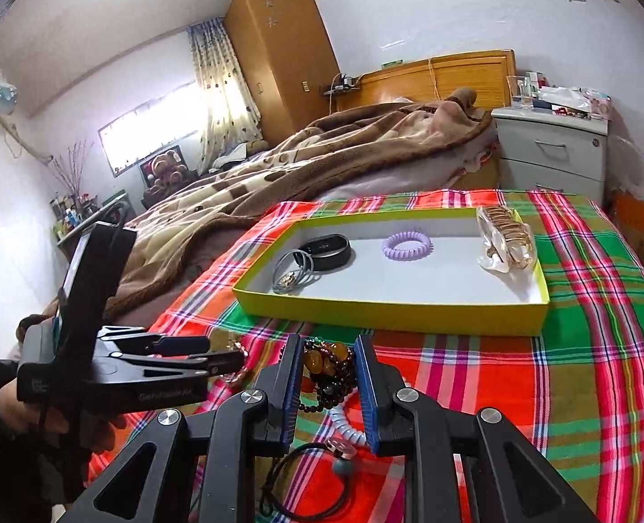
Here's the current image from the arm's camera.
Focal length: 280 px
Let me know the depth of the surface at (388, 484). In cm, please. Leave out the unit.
11.1
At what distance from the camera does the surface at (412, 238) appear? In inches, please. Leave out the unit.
11.9
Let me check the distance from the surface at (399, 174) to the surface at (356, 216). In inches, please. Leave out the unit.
14.6
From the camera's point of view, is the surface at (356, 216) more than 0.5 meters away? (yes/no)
no
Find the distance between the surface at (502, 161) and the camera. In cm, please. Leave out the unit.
72.6
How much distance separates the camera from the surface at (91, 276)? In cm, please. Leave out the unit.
10.4
